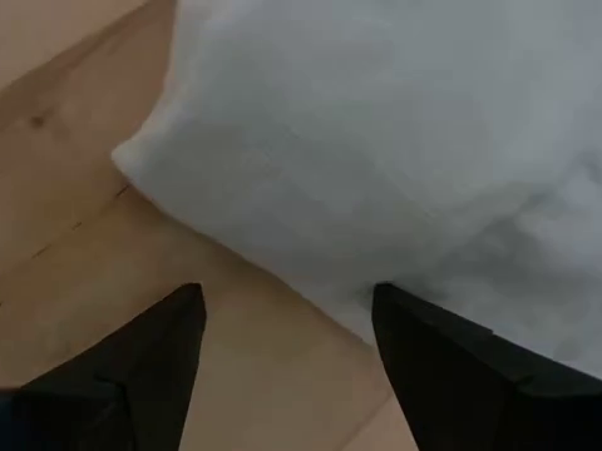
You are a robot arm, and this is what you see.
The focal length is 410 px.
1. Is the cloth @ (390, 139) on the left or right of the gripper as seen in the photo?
Right
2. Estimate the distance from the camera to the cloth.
96 millimeters
